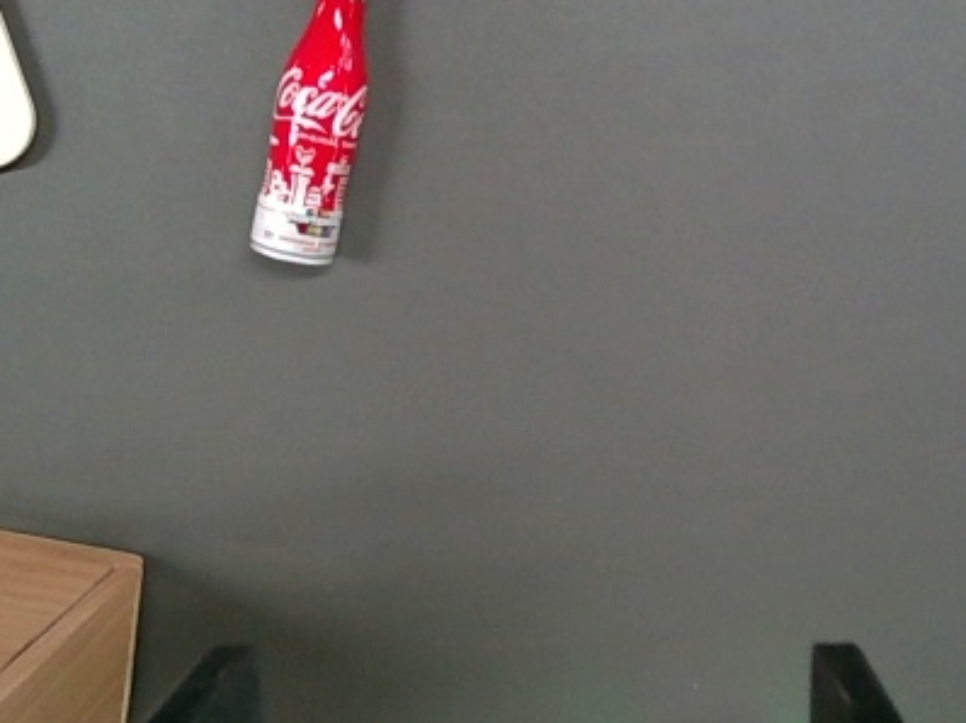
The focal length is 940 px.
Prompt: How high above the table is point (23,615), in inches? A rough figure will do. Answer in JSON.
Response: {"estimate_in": 4}

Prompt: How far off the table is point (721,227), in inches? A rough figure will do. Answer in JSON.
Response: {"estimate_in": 0}

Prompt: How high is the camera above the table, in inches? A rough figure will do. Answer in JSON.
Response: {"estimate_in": 25}

